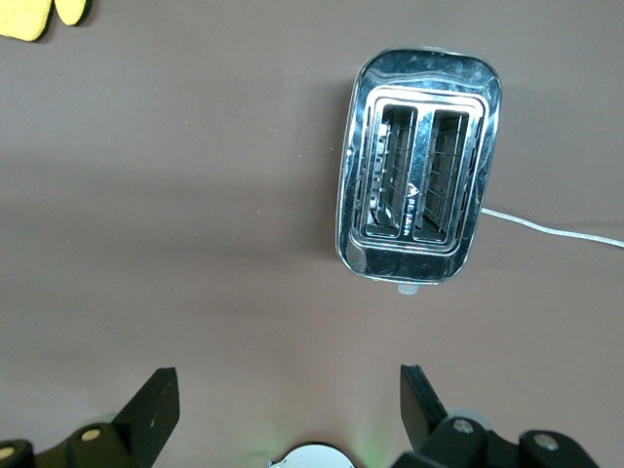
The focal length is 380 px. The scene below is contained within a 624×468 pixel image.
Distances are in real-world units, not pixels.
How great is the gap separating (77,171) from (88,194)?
0.04 metres

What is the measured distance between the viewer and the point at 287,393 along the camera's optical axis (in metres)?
0.68

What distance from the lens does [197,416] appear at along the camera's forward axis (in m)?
0.71

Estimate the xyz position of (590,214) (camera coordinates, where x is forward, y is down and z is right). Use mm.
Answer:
(574, -33, 424)

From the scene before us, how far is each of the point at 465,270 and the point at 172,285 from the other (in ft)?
1.60

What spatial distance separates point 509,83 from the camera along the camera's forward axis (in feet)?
1.76

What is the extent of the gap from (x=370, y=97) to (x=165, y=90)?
13.58 inches

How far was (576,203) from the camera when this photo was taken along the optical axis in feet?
1.87

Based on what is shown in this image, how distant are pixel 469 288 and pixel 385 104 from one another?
366 millimetres

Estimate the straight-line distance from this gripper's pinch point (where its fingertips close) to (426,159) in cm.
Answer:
30.3

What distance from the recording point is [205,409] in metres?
0.70

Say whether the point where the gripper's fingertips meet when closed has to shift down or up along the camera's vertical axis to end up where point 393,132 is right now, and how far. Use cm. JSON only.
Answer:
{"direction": "up", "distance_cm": 17.8}

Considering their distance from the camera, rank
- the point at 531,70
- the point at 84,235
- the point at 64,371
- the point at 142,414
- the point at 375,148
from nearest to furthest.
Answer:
1. the point at 142,414
2. the point at 375,148
3. the point at 531,70
4. the point at 84,235
5. the point at 64,371

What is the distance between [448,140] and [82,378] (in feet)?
2.46

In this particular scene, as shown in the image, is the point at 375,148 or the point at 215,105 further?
the point at 215,105

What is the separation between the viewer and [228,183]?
1.945 ft

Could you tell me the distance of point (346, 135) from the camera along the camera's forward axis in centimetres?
39.8

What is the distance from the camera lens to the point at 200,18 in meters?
0.54

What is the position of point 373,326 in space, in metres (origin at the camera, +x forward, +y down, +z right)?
(0.640, 0.154, 0.101)

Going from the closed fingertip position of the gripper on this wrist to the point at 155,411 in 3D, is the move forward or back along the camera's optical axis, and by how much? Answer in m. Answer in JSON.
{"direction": "back", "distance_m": 0.036}

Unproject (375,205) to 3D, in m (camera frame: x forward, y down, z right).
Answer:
(0.434, -0.035, 0.071)

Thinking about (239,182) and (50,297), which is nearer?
(239,182)

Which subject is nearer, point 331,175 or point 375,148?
point 375,148

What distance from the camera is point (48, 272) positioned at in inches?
25.59

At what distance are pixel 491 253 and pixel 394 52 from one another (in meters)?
0.37

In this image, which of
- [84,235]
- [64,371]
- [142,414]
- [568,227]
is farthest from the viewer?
[64,371]

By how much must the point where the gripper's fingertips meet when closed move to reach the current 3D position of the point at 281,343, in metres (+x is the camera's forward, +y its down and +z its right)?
(0.495, 0.129, -0.047)
